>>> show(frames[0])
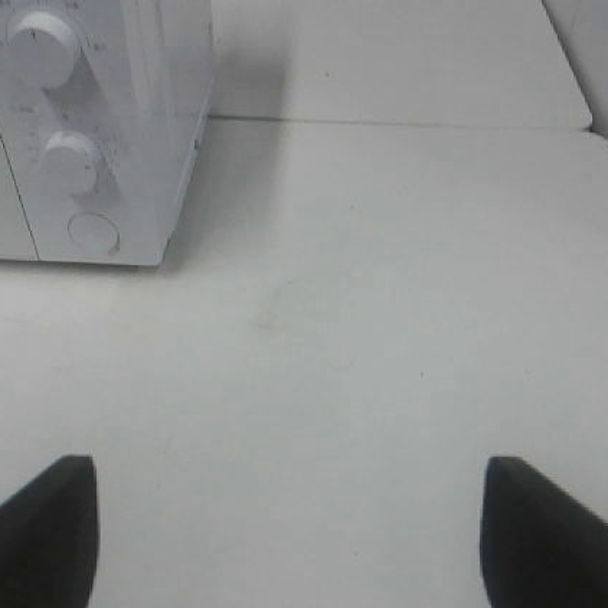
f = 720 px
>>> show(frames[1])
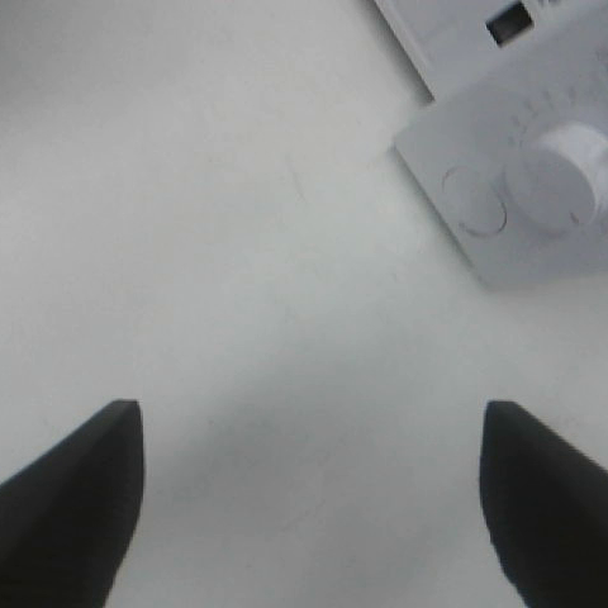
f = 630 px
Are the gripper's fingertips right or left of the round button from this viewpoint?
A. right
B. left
B
